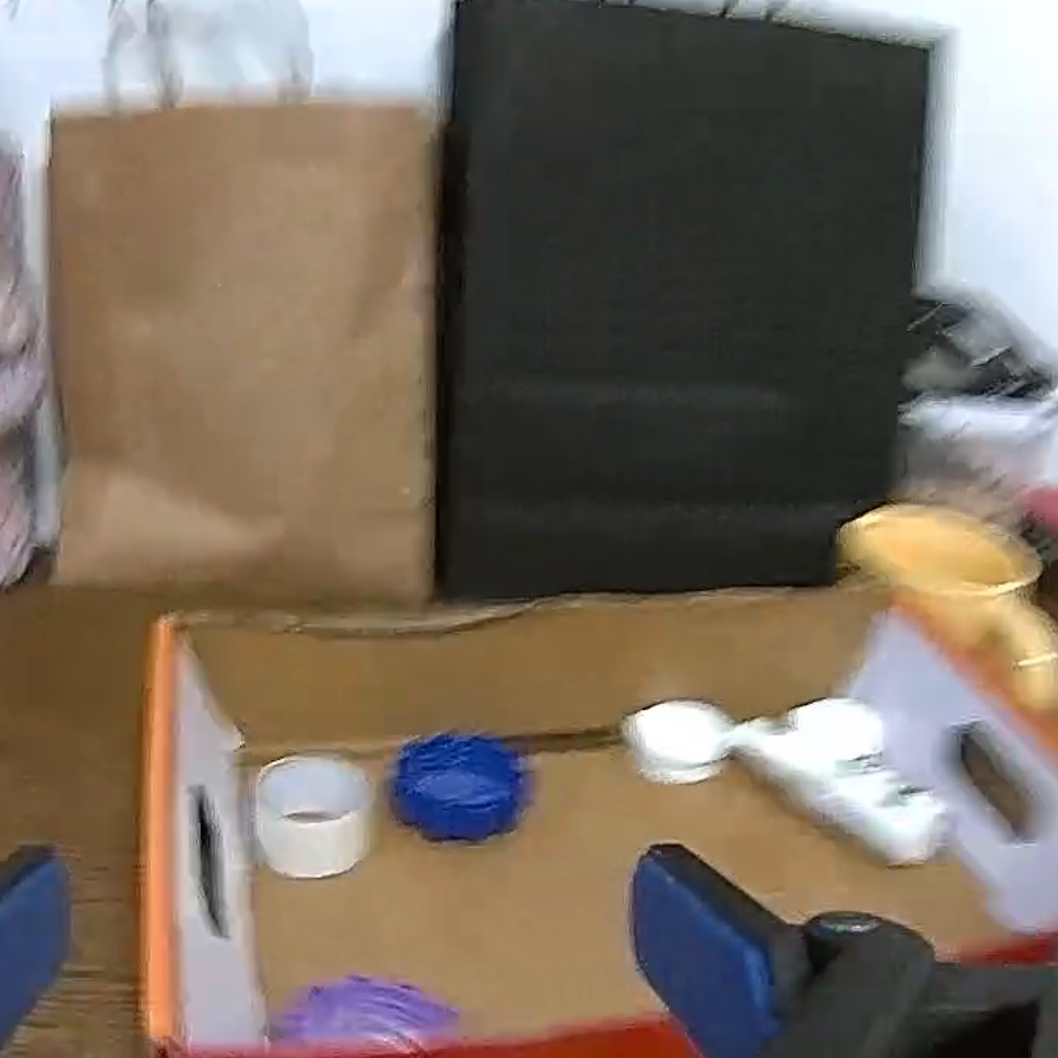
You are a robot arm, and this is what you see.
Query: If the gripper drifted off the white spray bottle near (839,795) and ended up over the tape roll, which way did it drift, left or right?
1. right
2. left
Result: 2. left
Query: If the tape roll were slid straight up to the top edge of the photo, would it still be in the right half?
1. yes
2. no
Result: 2. no
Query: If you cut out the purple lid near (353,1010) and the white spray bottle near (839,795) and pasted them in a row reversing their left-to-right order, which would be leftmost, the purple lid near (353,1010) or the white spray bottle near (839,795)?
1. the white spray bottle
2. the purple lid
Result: 1. the white spray bottle
